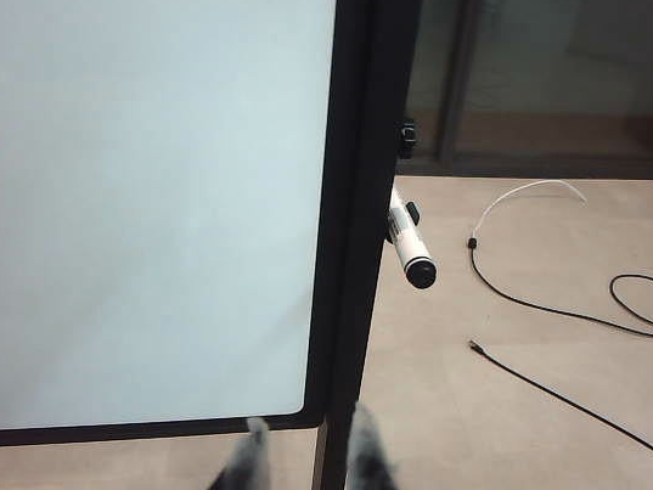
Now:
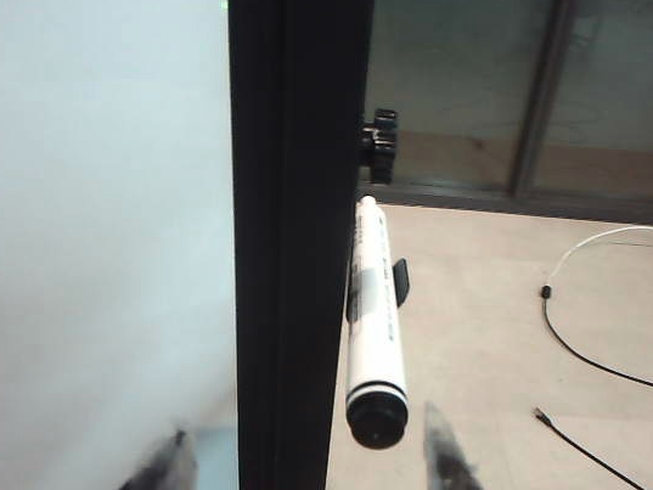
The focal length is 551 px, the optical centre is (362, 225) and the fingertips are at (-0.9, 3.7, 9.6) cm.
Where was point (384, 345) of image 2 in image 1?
[418, 242]
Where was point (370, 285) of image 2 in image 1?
[400, 215]
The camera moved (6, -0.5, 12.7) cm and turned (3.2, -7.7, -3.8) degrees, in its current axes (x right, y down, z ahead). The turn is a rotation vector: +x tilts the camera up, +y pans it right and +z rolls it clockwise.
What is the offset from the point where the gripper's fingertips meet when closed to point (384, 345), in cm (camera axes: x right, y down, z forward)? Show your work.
Match in image 1: (418, 242)
Lens distortion: small
Without the rotation = (418, 242) rotated by (-3.2, 7.7, 3.8) degrees = (492, 280)
Shift in x = 492 - 384 = 108 px
Pixels from centre = 492 - 362 = 130 px
Depth = (focal length × move right - pixels from centre × move ahead) / shift = (551 × 6 - 130 × 12.7) / 108 = (3306 - 1651) / 108 = 1655 / 108 = 15.3 cm
Right of the camera = (x - centre x) × depth / focal length = (384 - 362) × 15.3 / 551 = 0.6 cm
Down from the camera = (y - centre y) × depth / focal length = (345 - 225) × 15.3 / 551 = 3.3 cm
From the fingertips = (right, down, depth) - fingertips = (0.6, 3.3, 15.3) - (-0.9, 3.7, 9.6) = (1.5, -0.4, 5.7) cm
Is that point where the fingertips would close? no
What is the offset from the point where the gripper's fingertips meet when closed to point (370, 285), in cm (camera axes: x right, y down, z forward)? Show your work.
Match in image 1: (400, 215)
Lens distortion: small
Without the rotation = (400, 215) rotated by (-3.2, 7.7, 3.8) degrees = (475, 251)
Shift in x = 475 - 370 = 105 px
Pixels from centre = 475 - 362 = 113 px
Depth = (focal length × move right - pixels from centre × move ahead) / shift = (551 × 6 - 113 × 12.7) / 105 = (3306 - 1435.1) / 105 = 1870.9 / 105 = 17.8 cm
Right of the camera = (x - centre x) × depth / focal length = (370 - 362) × 17.8 / 551 = 0.3 cm
Down from the camera = (y - centre y) × depth / focal length = (285 - 225) × 17.8 / 551 = 1.9 cm
From the fingertips = (right, down, depth) - fingertips = (0.3, 1.9, 17.8) - (-0.9, 3.7, 9.6) = (1.2, -1.8, 8.2) cm
Is that point where the fingertips would close? no
